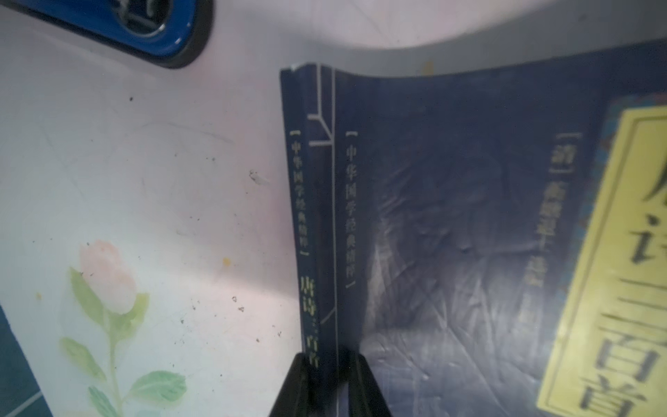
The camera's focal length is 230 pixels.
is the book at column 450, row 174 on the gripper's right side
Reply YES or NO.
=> YES
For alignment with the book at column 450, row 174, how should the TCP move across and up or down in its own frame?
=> right by 4.2cm, up by 6.6cm
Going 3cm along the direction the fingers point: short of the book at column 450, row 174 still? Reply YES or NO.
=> NO
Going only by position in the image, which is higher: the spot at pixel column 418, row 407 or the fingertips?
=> the fingertips
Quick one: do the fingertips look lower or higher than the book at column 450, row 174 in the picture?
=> lower
